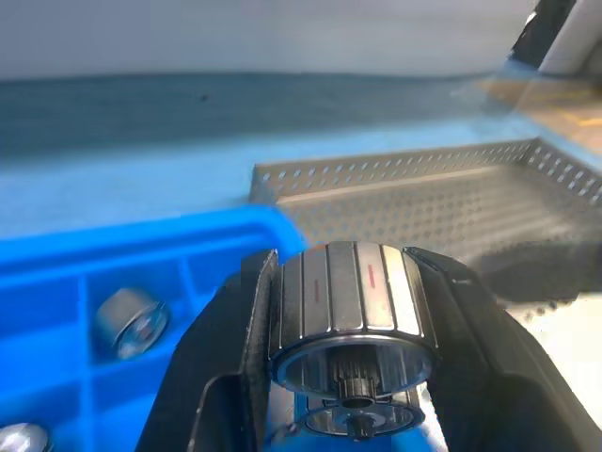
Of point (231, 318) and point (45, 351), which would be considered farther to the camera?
point (45, 351)

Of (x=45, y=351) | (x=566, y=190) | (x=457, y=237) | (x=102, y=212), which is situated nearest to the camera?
(x=45, y=351)

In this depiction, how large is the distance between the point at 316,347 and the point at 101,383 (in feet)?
0.46

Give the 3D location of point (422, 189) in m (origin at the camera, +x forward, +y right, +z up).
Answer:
(0.387, 0.125, 0.040)

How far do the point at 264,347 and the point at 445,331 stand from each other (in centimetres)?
3.4

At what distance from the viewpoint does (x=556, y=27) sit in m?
0.80

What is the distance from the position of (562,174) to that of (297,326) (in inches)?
19.54

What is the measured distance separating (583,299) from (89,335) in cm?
35.5

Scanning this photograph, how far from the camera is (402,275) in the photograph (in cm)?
7.6

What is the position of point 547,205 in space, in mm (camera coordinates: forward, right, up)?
(411, 274, 25)

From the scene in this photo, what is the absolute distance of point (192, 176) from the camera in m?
0.33

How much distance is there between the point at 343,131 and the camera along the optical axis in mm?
448

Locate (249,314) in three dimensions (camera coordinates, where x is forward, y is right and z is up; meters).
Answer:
(0.067, -0.010, -0.016)

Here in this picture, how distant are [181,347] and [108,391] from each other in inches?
5.16

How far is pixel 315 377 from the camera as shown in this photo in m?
0.08

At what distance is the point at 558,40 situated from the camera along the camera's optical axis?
31.76 inches

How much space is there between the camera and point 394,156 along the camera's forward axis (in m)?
0.36

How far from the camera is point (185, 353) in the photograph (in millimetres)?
61

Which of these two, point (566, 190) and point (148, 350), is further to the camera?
point (566, 190)

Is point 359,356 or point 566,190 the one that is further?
point 566,190

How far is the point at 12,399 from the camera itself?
0.473 ft

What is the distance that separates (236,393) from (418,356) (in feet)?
0.11

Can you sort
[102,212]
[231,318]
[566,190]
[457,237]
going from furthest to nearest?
1. [566,190]
2. [457,237]
3. [102,212]
4. [231,318]
